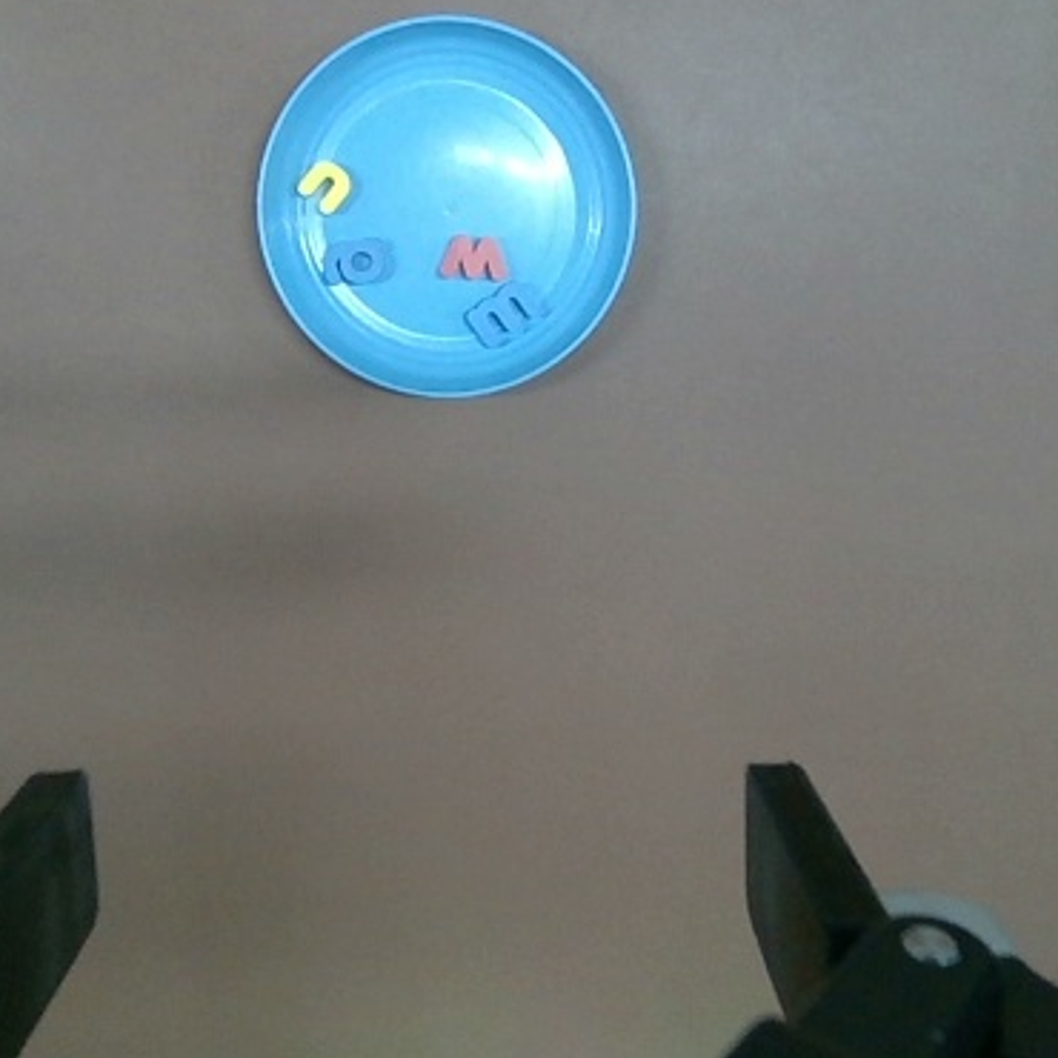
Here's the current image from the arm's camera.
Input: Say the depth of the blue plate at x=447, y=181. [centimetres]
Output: 59.6 centimetres
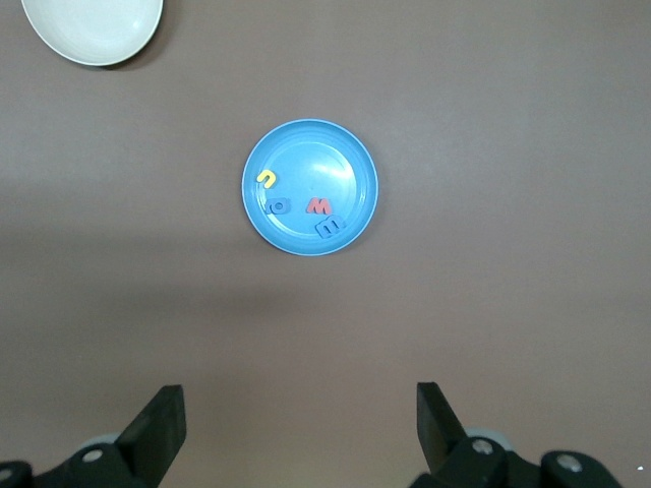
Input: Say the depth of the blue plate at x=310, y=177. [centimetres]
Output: 58.9 centimetres
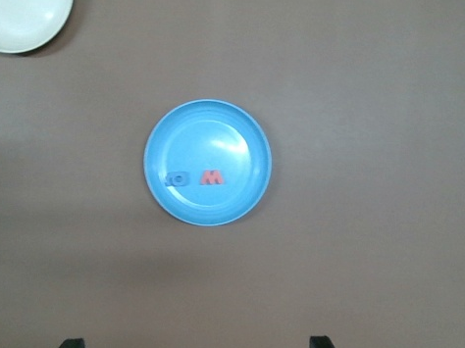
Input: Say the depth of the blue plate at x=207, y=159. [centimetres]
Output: 61.4 centimetres
